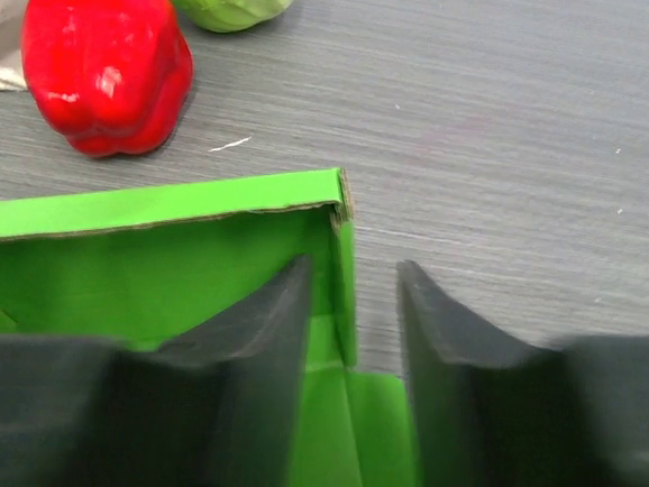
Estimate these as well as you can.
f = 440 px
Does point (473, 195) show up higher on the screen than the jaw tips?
Yes.
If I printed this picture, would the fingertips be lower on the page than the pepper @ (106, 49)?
Yes.
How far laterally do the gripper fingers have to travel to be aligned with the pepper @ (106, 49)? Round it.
Left by 12 centimeters.
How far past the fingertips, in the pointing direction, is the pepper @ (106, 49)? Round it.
About 11 centimeters.
